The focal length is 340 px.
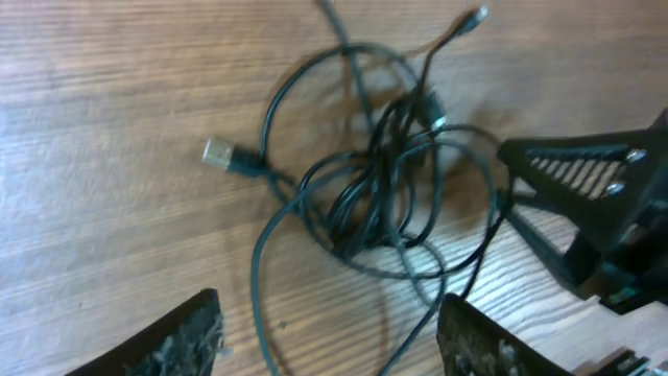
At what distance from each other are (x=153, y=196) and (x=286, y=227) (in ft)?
0.234

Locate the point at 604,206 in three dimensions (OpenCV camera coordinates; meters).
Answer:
(0.129, 0.008, 0.160)

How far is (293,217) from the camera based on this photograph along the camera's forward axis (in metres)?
0.200

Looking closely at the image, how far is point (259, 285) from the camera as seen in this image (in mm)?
197

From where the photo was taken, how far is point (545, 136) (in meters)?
0.275

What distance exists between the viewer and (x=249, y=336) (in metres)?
0.200

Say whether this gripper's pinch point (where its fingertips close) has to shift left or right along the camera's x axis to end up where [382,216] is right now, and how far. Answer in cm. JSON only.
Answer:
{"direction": "right", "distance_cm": 3.1}

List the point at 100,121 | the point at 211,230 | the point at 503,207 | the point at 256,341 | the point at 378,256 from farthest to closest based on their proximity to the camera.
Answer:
the point at 503,207
the point at 378,256
the point at 256,341
the point at 211,230
the point at 100,121

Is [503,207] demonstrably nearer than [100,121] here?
No

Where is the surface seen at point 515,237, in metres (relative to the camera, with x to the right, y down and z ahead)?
(0.150, 0.040, 0.280)

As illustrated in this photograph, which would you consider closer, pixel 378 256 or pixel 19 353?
pixel 19 353

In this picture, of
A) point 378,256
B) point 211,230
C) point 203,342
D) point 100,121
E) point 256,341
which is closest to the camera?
point 203,342

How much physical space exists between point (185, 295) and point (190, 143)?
0.266 feet

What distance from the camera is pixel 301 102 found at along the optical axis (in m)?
0.191

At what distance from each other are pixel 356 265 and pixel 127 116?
0.154 m

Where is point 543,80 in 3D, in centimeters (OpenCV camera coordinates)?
(16.5, -8.5, 26.5)

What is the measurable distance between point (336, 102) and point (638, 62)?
308mm

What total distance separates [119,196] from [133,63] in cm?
6.3

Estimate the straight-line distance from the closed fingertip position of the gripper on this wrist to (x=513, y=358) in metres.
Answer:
0.048

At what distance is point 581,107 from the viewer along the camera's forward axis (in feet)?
0.945

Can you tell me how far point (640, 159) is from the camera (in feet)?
0.545

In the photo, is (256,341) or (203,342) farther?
(256,341)

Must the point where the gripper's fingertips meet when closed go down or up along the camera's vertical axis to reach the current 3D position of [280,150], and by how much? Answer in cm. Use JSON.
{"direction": "up", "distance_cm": 5.5}

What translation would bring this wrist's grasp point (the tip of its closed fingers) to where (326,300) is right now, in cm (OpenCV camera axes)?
(-0.4, 3.7, 12.2)

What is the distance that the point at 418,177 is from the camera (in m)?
0.231

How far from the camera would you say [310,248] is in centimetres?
20.7

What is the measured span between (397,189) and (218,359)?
0.150 meters
